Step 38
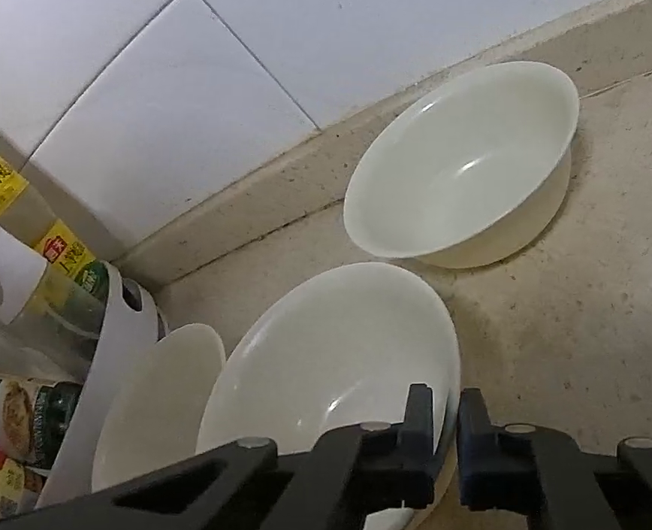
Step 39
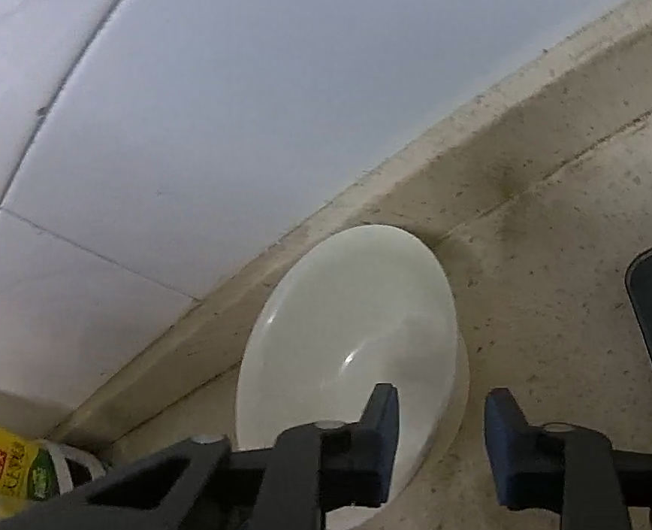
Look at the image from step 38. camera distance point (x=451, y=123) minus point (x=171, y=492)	7.5 in.
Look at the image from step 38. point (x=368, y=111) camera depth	12.8 in.
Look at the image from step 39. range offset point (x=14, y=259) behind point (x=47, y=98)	3.1 in.
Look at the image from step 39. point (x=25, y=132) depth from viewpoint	8.3 in.
